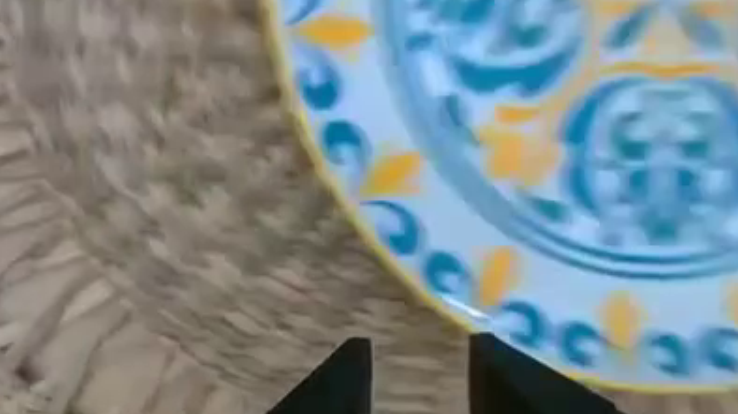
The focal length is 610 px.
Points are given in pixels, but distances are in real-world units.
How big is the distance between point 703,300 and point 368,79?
11.0 cm

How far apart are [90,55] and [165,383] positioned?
87 mm

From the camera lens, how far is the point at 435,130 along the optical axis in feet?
0.494

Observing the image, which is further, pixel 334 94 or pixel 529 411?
pixel 334 94

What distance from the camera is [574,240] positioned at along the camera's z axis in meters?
0.161

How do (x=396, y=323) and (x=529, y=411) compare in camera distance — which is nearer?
(x=529, y=411)

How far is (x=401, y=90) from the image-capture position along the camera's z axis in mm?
149

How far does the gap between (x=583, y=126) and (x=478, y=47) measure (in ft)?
0.114

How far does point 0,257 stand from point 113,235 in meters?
0.031

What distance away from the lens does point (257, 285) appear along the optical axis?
6.20 inches

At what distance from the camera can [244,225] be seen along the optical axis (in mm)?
156

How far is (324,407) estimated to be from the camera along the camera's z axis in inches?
2.90

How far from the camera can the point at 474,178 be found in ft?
0.501

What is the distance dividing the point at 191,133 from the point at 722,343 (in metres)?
0.154

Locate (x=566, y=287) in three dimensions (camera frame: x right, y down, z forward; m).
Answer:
(0.053, 0.022, 0.160)

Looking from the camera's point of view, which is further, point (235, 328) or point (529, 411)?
point (235, 328)

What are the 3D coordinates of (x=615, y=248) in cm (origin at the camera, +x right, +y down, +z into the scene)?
(6.6, 1.1, 16.3)

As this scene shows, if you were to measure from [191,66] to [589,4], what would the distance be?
0.103 metres

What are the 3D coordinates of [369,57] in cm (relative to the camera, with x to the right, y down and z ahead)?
(0.0, -3.6, 14.9)

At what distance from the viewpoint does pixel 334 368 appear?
88 mm

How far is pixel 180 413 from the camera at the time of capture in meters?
0.161
